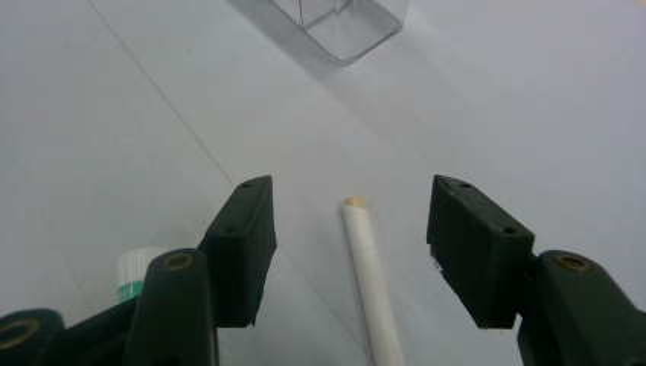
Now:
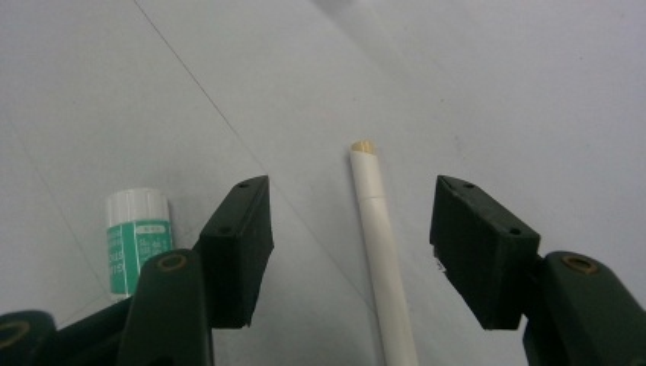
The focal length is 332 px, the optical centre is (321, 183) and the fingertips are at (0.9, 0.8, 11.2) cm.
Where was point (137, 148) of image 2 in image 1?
[146, 207]
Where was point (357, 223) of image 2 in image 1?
[352, 273]
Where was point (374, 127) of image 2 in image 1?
[364, 182]
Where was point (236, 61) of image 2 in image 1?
[237, 124]
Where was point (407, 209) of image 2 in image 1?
[397, 256]
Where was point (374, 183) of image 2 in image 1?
[365, 235]
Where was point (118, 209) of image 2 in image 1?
[129, 268]
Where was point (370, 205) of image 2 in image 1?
[363, 255]
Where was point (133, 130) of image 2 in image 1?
[141, 190]
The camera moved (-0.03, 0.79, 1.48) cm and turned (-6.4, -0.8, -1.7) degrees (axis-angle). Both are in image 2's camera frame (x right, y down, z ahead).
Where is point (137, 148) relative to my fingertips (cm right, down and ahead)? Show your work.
Same point in image 1: (146, 207)
Lens distortion: small
With the camera's turn undone = (146, 207) rotated by (6.4, 0.8, 1.7) degrees = (152, 165)
Shift in y = 165 - 148 = 17 px
Pixels from centre = 165 - 183 = -18 px
Depth = (focal length * move down - pixels from centre * move ahead) / shift = (332 * 0.79 - (-18) * 1.48) / 17 = (262.28 - (-26.64)) / 17 = 288.92 / 17 = 17.0 cm
Right of the camera = (x - centre x) * depth / focal length = (137 - 321) * 17.0 / 332 = -9.4 cm
Down from the camera = (y - centre y) * depth / focal length = (148 - 183) * 17.0 / 332 = -1.8 cm
From the fingertips = (right, down, depth) - fingertips = (-9.4, -1.8, 17.0) - (0.9, 0.8, 11.2) = (-10.3, -2.6, 5.8) cm
Would closing now pinch that exact spot? no
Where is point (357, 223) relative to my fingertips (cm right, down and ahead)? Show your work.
Same point in image 1: (352, 273)
Lens distortion: small
With the camera's turn undone = (352, 273) rotated by (6.4, 0.8, 1.7) degrees = (354, 235)
Shift in y = 235 - 223 = 12 px
Pixels from centre = 235 - 183 = 52 px
Depth = (focal length * move down - pixels from centre * move ahead) / shift = (332 * 0.79 - 52 * 1.48) / 12 = (262.28 - 76.96) / 12 = 185.32 / 12 = 15.4 cm
Right of the camera = (x - centre x) * depth / focal length = (357 - 321) * 15.4 / 332 = 1.7 cm
Down from the camera = (y - centre y) * depth / focal length = (223 - 183) * 15.4 / 332 = 1.9 cm
From the fingertips = (right, down, depth) - fingertips = (1.7, 1.9, 15.4) - (0.9, 0.8, 11.2) = (0.8, 1.1, 4.2) cm
Would closing now pinch that exact spot? no
